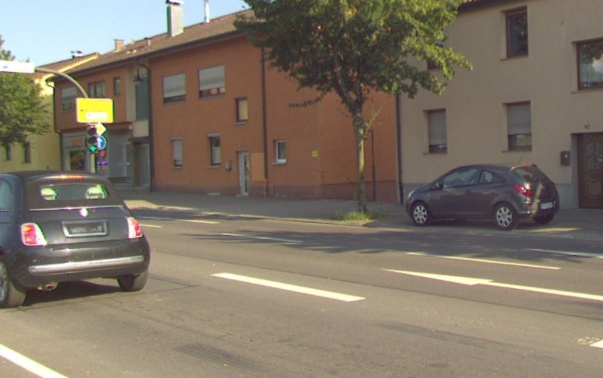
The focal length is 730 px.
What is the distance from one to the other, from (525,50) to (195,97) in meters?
17.7

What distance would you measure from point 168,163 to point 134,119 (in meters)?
4.53

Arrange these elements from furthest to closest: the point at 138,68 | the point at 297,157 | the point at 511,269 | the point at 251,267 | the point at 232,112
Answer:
the point at 138,68, the point at 232,112, the point at 297,157, the point at 251,267, the point at 511,269

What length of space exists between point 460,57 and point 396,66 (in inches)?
69.2

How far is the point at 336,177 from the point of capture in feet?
95.5

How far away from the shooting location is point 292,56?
71.7ft

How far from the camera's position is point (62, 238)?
862 cm

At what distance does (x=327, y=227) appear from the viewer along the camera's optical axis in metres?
19.5

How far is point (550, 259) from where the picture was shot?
1131 cm

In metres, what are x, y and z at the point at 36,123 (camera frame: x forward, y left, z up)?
(43.63, 14.53, 3.59)

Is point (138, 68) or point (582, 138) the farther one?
point (138, 68)

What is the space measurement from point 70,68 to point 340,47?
37.3 m

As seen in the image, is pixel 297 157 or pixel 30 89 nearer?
pixel 297 157

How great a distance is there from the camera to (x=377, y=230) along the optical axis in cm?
1796

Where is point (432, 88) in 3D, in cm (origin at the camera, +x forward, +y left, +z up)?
(1880, -340, 254)

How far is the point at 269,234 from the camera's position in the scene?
57.2 ft

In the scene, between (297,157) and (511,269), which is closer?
(511,269)

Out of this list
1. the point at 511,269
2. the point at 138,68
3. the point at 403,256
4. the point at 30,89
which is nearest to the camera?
the point at 511,269

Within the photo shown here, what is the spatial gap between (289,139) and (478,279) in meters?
21.1

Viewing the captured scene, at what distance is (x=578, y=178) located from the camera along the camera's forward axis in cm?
1894

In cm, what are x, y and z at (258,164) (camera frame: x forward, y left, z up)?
(3191, 175, 101)

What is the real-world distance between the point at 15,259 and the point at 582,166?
587 inches

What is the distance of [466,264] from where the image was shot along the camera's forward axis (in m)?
11.2
